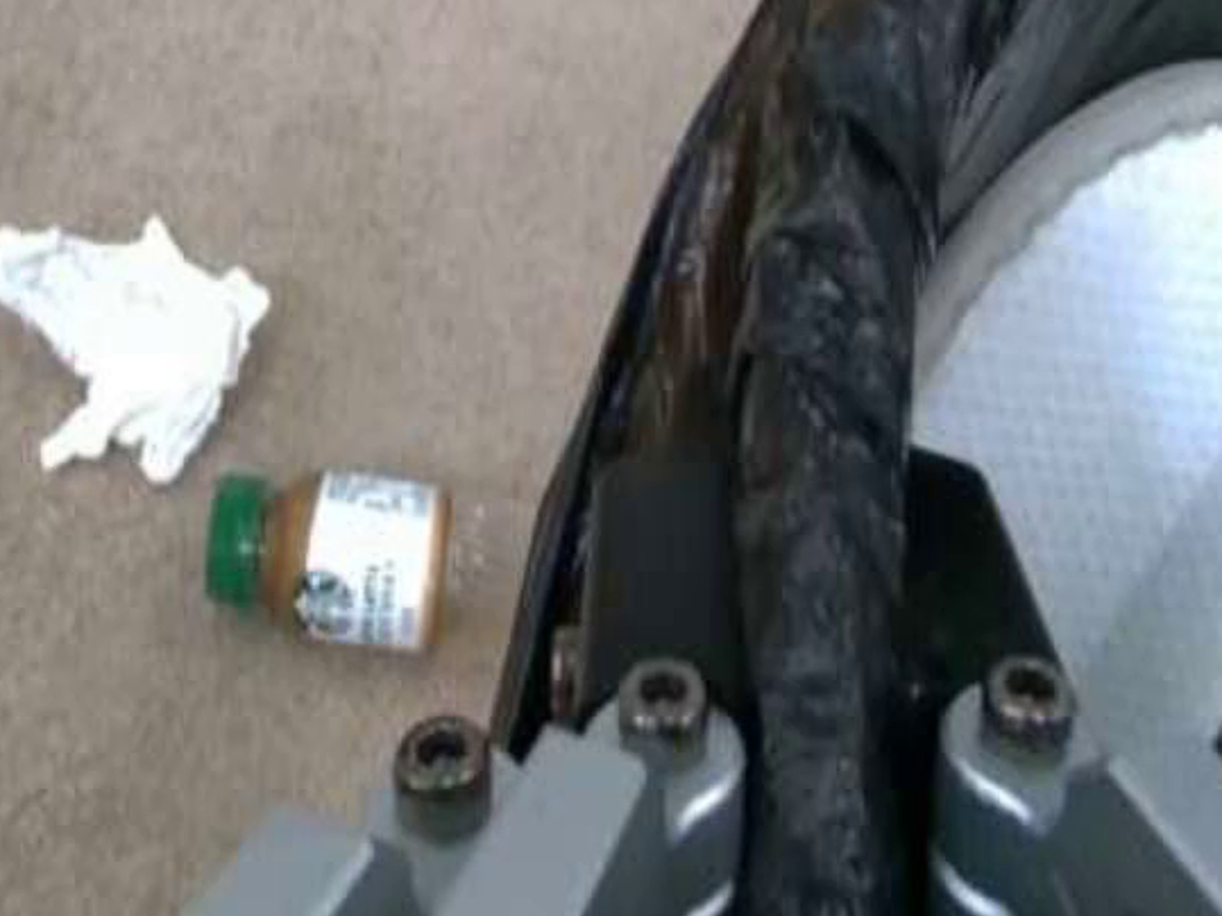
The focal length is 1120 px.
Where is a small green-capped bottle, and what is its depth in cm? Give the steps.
Position in the image: (336, 558)
Edges: (207, 541), (443, 570)
Apparent size = sqrt((443 - 207)^2 + (570 - 541)^2) = 238 px
Actual size ≈ 9.1 cm
Depth = focal length * actual size / apparent size = 1120 * 9.1 / 238 = 42.8 cm
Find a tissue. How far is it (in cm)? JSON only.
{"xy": [130, 341], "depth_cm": 47.7}
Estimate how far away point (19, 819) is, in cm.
39.7
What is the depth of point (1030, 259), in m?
0.171
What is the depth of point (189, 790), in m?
0.417
